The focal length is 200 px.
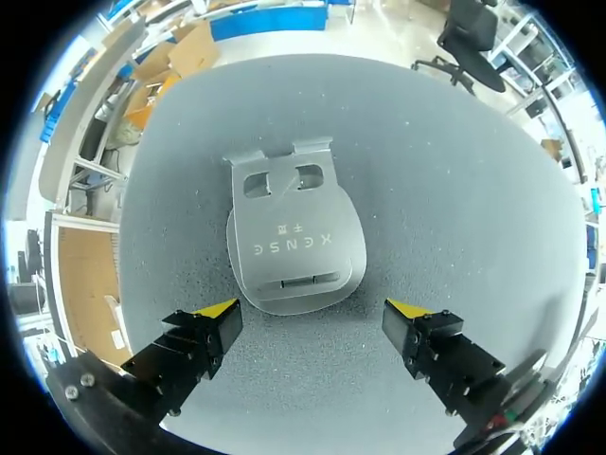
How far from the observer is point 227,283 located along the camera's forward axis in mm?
121

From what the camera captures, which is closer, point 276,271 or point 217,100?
point 276,271

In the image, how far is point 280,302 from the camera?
121mm

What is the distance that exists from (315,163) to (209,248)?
8.8 centimetres

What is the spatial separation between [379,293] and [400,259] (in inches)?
1.05

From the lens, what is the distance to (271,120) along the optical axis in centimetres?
13.0

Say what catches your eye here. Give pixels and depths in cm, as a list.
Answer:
- metal phone stand [294, 242]: 10.2 cm

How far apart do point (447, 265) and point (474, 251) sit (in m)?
0.035

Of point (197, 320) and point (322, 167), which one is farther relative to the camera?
point (322, 167)

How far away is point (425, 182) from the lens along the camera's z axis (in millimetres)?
128

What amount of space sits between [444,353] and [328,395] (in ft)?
0.359

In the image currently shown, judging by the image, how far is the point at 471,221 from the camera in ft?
0.416

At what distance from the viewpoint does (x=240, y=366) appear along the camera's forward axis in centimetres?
11.7

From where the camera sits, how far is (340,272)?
10.2 centimetres

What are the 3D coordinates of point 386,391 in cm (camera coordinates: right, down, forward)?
(6.0, 12.7, 11.6)

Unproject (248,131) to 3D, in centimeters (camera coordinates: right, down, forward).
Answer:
(-4.7, -7.7, 12.9)

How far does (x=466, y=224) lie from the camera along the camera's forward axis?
0.415 ft

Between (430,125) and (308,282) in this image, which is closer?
(308,282)
